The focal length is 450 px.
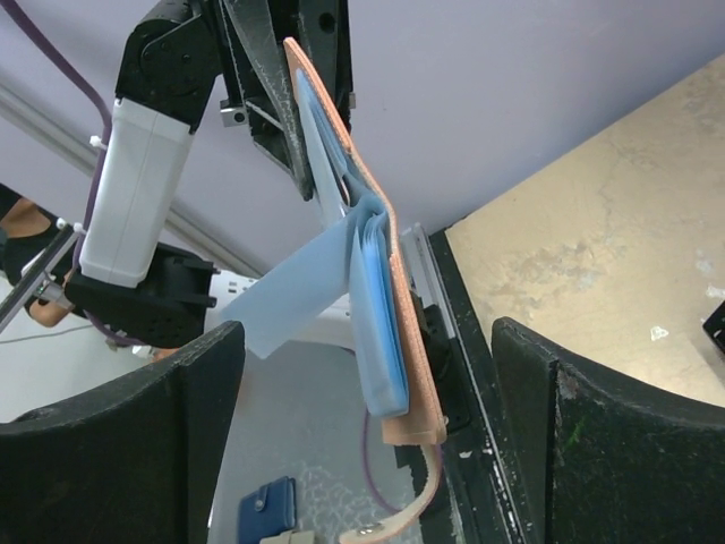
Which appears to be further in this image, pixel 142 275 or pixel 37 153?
pixel 37 153

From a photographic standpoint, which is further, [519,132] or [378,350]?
[519,132]

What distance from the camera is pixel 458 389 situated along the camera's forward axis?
22.98 inches

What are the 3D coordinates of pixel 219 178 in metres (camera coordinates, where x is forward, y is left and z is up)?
(0.714, 0.243, 0.160)

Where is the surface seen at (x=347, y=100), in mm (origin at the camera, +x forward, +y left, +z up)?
(256, 13, 103)

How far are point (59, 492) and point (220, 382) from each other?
61 mm

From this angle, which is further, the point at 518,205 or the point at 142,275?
the point at 518,205

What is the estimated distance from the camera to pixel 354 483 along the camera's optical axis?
60.6cm

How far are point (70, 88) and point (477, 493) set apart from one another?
724 millimetres

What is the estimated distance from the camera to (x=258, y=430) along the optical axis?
794mm

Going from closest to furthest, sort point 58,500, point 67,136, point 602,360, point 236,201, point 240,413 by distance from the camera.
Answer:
1. point 58,500
2. point 602,360
3. point 67,136
4. point 236,201
5. point 240,413

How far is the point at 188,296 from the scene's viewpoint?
1.453 ft

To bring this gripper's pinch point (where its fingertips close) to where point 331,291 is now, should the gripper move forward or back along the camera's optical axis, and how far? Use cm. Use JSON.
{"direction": "forward", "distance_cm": 3.0}

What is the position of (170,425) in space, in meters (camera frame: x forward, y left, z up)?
(0.093, 0.042, -0.031)

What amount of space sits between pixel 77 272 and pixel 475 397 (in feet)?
1.51

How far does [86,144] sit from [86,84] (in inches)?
3.63

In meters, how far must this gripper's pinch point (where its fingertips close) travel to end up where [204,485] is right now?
0.07

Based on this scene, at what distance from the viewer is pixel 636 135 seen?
633 mm

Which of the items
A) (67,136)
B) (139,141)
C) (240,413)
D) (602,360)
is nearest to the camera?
(139,141)

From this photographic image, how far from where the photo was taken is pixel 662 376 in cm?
44.9

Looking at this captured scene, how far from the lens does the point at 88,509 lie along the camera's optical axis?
68mm

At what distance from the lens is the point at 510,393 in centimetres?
12.7

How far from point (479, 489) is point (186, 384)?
48.4 cm

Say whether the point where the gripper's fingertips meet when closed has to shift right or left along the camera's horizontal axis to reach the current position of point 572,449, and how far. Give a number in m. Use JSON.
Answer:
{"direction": "right", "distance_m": 0.042}

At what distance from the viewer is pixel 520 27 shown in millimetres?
595

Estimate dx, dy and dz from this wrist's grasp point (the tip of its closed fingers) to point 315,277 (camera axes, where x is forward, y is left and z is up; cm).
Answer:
(2.8, 2.1, 1.6)

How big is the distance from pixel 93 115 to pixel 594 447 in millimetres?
729
